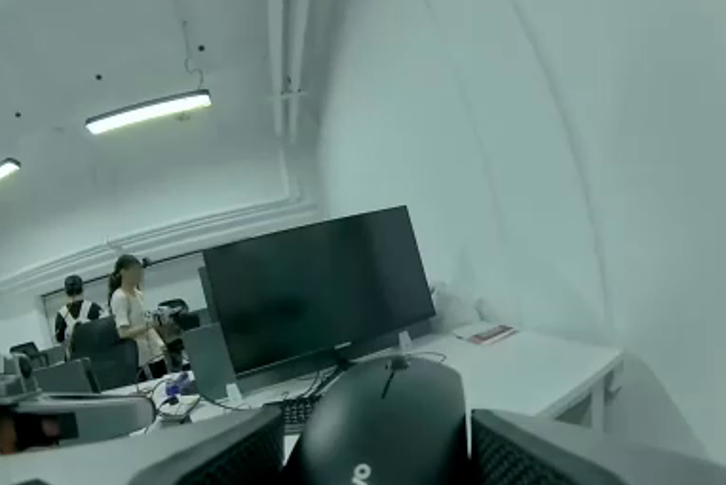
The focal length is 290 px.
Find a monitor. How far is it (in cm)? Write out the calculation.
Position in the image: (327, 286)
Edges: (217, 314), (420, 258)
Size in the image = sqrt((420 - 217)^2 + (314 - 258)^2) = 211 px
Real size ≈ 58.9 cm
Depth = focal length * real size / size in the image = 290 * 58.9 / 211 = 81.0 cm
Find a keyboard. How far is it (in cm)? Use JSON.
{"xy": [297, 409], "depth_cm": 61.9}
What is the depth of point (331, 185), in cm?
288.0
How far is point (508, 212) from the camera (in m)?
0.800
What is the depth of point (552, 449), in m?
0.064
